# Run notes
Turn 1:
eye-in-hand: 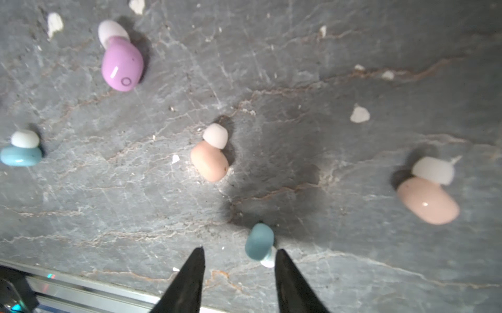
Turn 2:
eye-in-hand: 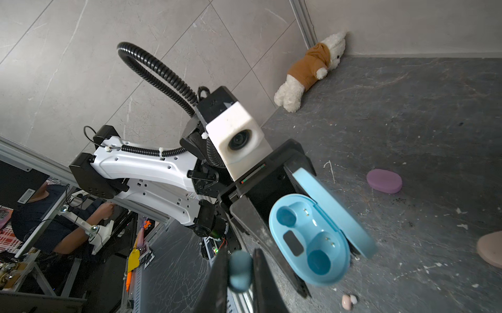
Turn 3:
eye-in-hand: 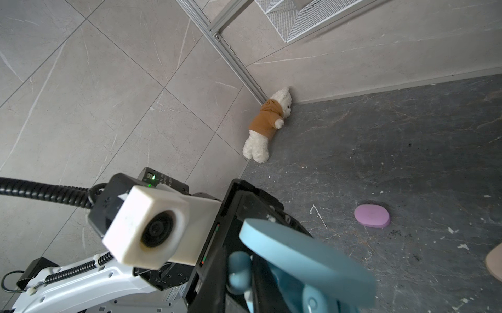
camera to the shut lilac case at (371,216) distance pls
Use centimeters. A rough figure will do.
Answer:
Approximately 36 cm.
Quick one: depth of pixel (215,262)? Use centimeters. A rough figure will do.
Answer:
Its depth is about 8 cm.
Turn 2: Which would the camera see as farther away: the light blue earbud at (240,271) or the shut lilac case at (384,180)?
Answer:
The shut lilac case is more distant.
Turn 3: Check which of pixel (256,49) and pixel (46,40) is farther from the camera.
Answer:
Pixel (256,49) is further.
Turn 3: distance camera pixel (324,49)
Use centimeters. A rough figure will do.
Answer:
The camera is 53 cm from pixel (324,49).
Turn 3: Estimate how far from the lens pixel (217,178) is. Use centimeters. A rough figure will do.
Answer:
Approximately 79 cm.
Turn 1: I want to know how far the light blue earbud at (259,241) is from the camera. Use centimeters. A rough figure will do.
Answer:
Maybe 10 cm.
